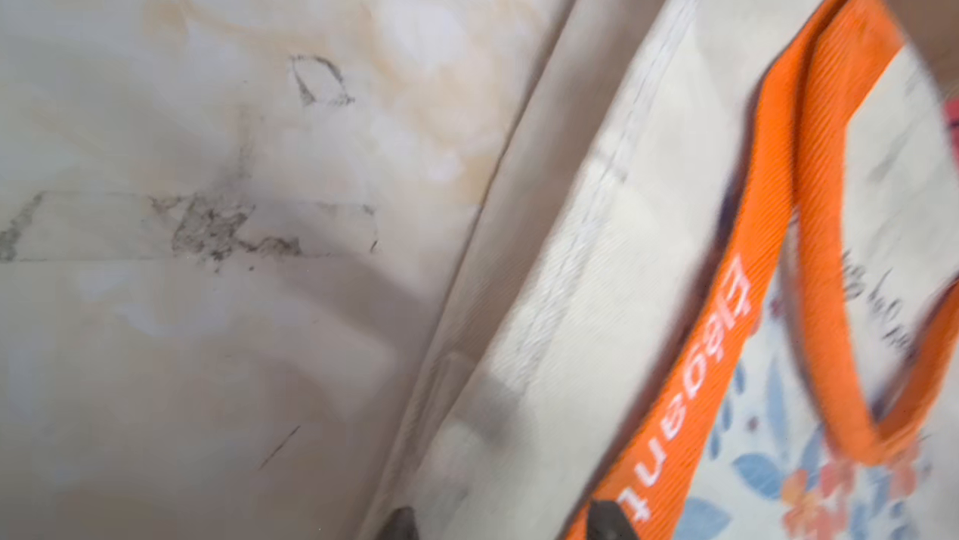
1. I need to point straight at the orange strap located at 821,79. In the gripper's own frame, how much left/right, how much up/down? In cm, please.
right: 11.2 / up: 5.8
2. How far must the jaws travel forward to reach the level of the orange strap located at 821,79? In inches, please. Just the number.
4.7
